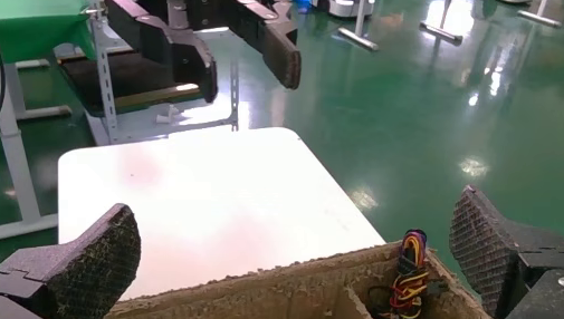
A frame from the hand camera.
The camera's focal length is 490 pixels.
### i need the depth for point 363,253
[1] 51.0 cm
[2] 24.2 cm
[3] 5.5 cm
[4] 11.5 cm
1

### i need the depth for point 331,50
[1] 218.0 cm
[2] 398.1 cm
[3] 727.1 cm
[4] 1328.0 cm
2

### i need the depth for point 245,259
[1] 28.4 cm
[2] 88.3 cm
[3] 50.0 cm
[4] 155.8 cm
2

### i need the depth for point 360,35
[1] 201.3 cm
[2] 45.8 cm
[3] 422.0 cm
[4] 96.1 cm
3

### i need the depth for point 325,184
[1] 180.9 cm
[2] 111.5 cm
2

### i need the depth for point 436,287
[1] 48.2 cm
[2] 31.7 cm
1

